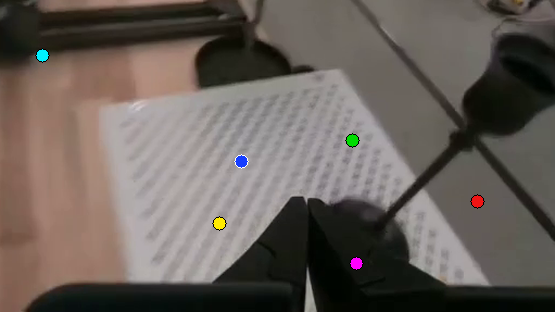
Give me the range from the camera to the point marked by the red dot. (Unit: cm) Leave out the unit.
161.4

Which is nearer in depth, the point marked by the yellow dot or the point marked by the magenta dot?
point marked by the magenta dot

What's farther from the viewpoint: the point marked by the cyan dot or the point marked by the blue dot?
point marked by the cyan dot

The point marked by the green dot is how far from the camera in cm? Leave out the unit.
30.7

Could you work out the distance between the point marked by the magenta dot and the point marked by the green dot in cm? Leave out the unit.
25.0

